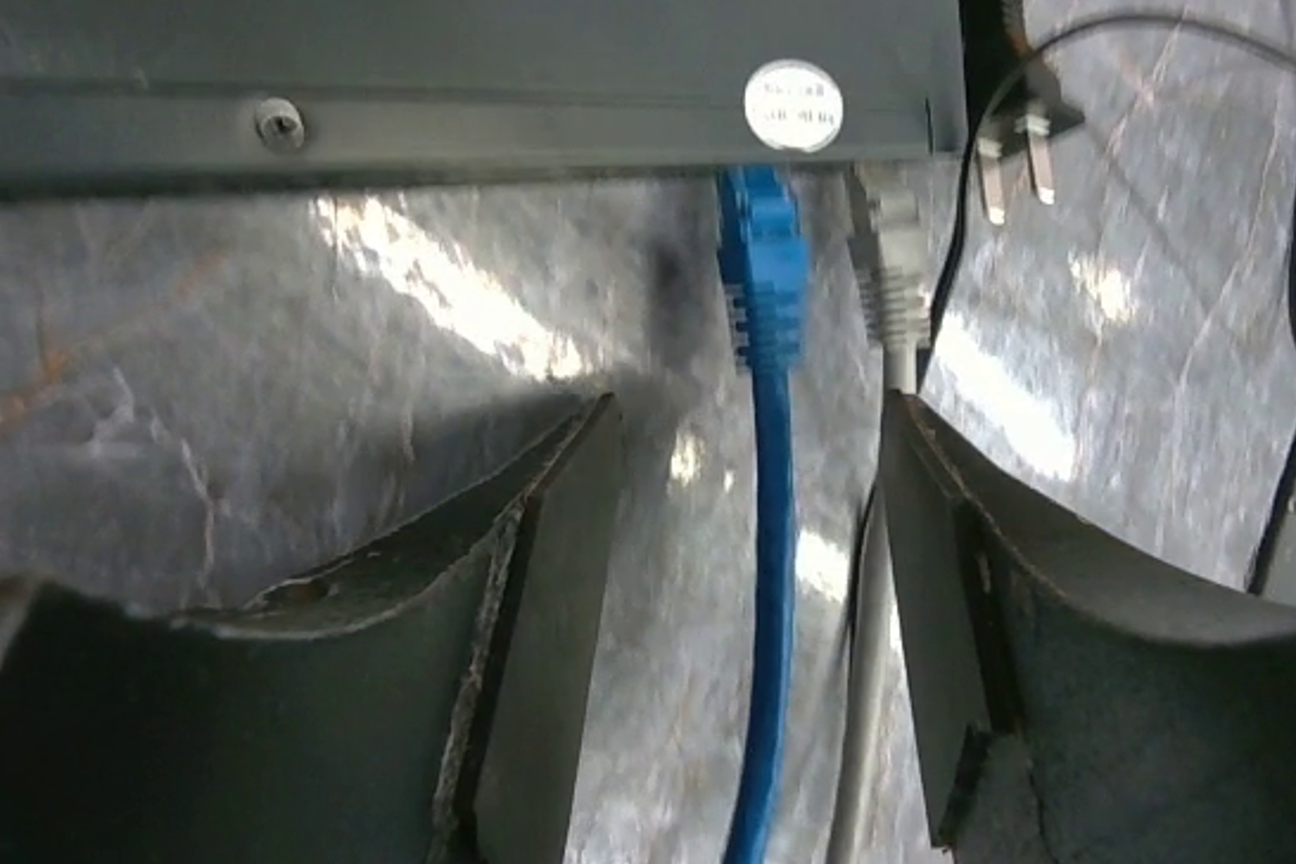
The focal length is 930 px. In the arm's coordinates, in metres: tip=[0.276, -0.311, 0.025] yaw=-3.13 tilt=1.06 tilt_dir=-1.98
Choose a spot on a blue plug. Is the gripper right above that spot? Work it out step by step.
Blue plug: pixel (758, 248)
Where the gripper would land: (687, 412)
Error right in the image ≈ 0.001 m
Error up in the image ≈ 0.028 m
Image right, in the arm's axes = (cos(yaw), sin(yaw)) = (cos(-3.13), sin(-3.13)) = (-1.000, -0.012)
Image up, in the arm's axes = (-sin(yaw), cos(yaw)) = (0.012, -1.000)
Move = error right × image right + error up × image up = 0.001 × (-1.000, -0.012) + 0.028 × (0.012, -1.000) = (-0.001, -0.028) m
Goal = tip + move = (0.276, -0.311) + (-0.001, -0.028) = (0.275, -0.339) m
Length of the move = √((-0.001)² + (-0.028)²) = 0.028 m
Lined up (within 0.02 m)? 0.028 ≥ 0.02, so no
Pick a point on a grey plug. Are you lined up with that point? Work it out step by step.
Grey plug: pixel (884, 257)
Where the gripper would land: (687, 412)
Error right in the image ≈ 0.030 m
Error up in the image ≈ 0.028 m
Image right, in the arm's axes = (cos(yaw), sin(yaw)) = (cos(-3.13), sin(-3.13)) = (-1.000, -0.012)
Image up, in the arm's axes = (-sin(yaw), cos(yaw)) = (0.012, -1.000)
Move = error right × image right + error up × image up = 0.030 × (-1.000, -0.012) + 0.028 × (0.012, -1.000) = (-0.030, -0.028) m
Goal = tip + move = (0.276, -0.311) + (-0.030, -0.028) = (0.246, -0.339) m
Length of the move = √((-0.030)² + (-0.028)²) = 0.041 m
Lined up (within 0.02 m)? 0.041 ≥ 0.02, so no
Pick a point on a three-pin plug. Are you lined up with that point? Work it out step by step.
Three-pin plug: pixel (1014, 103)
Where the gripper would land: (687, 412)
Error right in the image ≈ 0.065 m
Error up in the image ≈ 0.060 m
Image right, in the arm's axes = (cos(yaw), sin(yaw)) = (cos(-3.13), sin(-3.13)) = (-1.000, -0.012)
Image up, in the arm's axes = (-sin(yaw), cos(yaw)) = (0.012, -1.000)
Move = error right × image right + error up × image up = 0.065 × (-1.000, -0.012) + 0.060 × (0.012, -1.000) = (-0.064, -0.061) m
Goal = tip + move = (0.276, -0.311) + (-0.064, -0.061) = (0.212, -0.372) m
Length of the move = √((-0.064)² + (-0.061)²) = 0.088 m
Lined up (within 0.02 m)? 0.088 ≥ 0.02, so no
